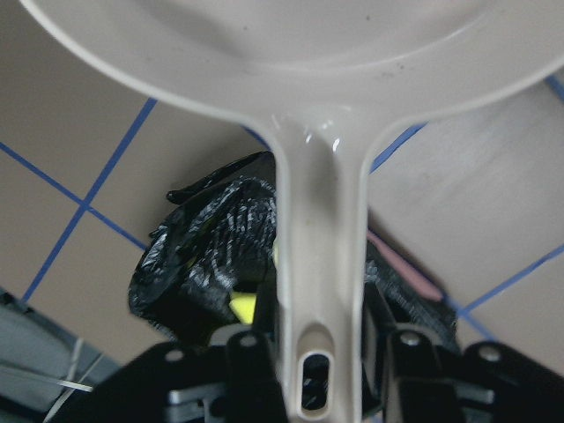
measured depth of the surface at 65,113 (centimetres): 49.3
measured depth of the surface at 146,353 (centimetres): 10.6
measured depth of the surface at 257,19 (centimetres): 18.1
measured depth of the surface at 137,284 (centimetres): 47.4
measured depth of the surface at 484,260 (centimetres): 51.5
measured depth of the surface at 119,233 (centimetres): 57.0
